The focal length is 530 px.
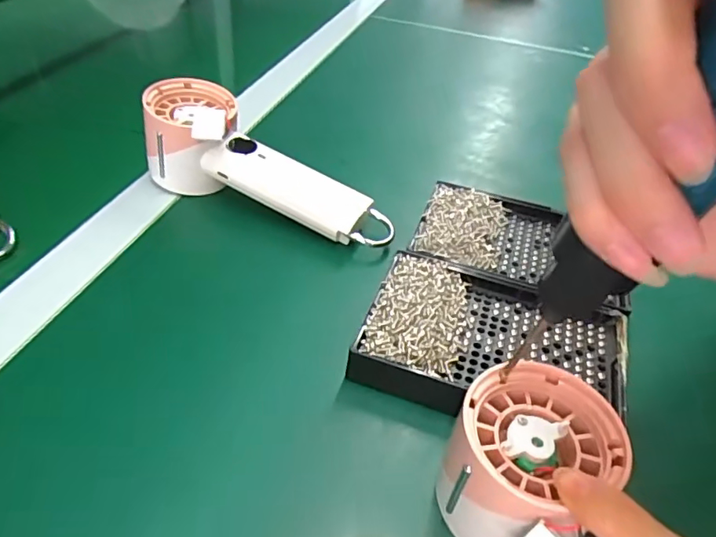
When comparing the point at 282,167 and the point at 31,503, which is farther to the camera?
the point at 282,167

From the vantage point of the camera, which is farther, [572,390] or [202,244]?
[202,244]

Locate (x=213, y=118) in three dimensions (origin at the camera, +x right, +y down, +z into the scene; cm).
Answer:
(-9.3, -9.7, 34.3)

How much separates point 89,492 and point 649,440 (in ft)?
1.002

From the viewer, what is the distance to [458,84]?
602 mm

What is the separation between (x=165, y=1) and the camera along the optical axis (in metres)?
1.174

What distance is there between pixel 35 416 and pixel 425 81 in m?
0.484

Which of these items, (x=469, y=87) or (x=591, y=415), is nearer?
(x=591, y=415)

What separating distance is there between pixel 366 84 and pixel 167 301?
359mm

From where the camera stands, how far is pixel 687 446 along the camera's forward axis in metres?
0.266

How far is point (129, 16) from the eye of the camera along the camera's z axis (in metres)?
1.152

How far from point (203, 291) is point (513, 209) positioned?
222 mm

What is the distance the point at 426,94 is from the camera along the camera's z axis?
57.3 cm

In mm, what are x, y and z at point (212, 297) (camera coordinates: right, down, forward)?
(-94, 18, 341)

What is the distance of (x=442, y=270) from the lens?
31.4 centimetres

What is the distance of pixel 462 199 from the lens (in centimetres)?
37.0

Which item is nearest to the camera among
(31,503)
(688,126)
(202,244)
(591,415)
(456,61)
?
(688,126)

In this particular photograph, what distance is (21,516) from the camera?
27.5 centimetres

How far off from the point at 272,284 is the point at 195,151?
0.351 ft

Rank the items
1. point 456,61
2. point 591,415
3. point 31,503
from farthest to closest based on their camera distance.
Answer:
point 456,61, point 31,503, point 591,415

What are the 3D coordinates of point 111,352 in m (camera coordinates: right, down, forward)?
(-0.149, 0.051, 0.320)

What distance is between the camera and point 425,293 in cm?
29.5
